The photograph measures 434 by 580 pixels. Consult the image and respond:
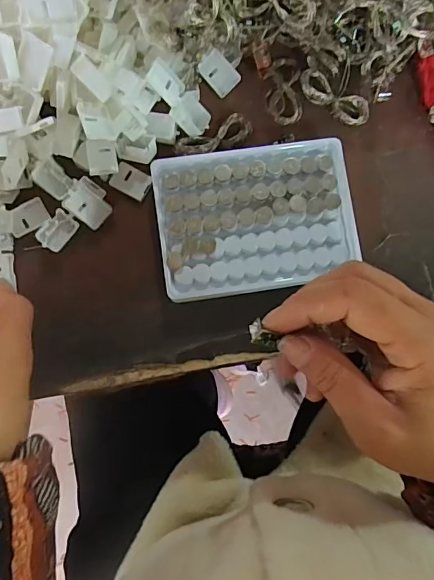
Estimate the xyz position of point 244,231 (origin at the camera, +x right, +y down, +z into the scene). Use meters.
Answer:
(0.019, -0.039, 0.310)

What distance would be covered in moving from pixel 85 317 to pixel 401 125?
0.268 metres

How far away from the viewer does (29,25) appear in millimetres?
259

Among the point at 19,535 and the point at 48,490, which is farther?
the point at 48,490

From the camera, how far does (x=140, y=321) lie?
1.038 feet

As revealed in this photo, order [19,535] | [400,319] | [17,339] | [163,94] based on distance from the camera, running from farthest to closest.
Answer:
[163,94], [17,339], [19,535], [400,319]

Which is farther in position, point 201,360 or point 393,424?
point 201,360

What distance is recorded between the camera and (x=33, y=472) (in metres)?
0.232

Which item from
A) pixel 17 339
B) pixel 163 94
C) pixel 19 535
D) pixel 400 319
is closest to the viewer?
pixel 400 319

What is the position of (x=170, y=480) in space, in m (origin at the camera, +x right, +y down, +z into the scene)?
(-0.040, 0.164, 0.397)

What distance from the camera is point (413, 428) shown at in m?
0.203

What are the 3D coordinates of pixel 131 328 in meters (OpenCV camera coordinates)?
(-0.059, 0.027, 0.315)

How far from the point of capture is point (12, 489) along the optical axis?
0.709ft

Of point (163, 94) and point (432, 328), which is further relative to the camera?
point (163, 94)

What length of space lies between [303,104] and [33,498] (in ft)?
0.999

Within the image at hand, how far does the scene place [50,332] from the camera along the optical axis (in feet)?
1.019

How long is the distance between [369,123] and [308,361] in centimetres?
20.8

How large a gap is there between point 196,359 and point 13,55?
21.7 centimetres

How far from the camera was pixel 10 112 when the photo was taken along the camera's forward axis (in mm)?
268

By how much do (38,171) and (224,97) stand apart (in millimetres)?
140

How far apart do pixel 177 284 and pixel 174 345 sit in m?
0.044

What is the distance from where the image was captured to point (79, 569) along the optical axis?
0.435 meters

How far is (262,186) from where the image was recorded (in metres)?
0.308
